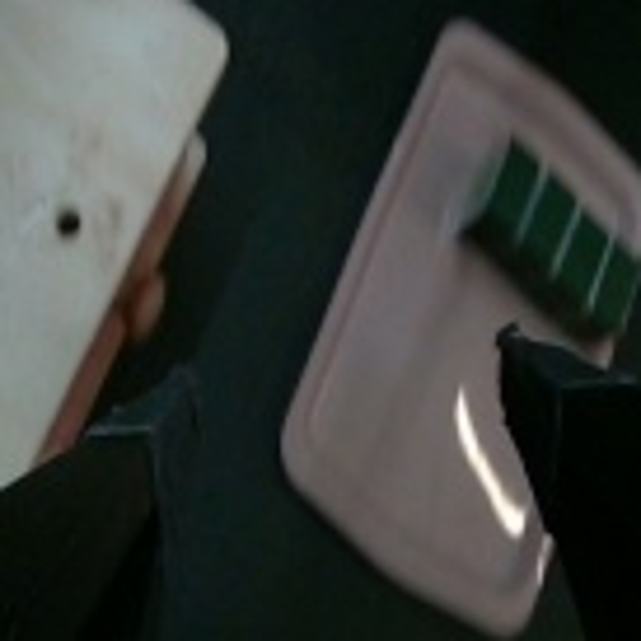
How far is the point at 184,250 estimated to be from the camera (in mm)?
382

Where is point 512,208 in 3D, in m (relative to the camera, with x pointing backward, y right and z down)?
(-0.380, 0.100, -0.044)

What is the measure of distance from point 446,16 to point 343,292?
146mm

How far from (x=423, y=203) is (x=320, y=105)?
7.1cm

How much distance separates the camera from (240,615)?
1.208ft

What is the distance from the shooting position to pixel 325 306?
39.4 cm

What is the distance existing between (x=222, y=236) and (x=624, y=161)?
0.803 feet

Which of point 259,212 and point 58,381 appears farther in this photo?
point 259,212

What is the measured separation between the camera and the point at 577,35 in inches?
17.69

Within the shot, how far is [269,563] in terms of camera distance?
374mm

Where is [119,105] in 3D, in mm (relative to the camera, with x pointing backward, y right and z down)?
(-270, -74, -60)

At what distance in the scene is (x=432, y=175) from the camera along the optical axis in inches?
16.26

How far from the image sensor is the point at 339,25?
41.6 centimetres

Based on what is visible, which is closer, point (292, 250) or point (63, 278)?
point (63, 278)

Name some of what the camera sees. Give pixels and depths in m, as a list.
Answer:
- board [442, 376]: 0.400 m

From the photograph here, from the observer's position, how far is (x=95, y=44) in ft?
0.888

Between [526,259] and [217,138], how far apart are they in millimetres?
172
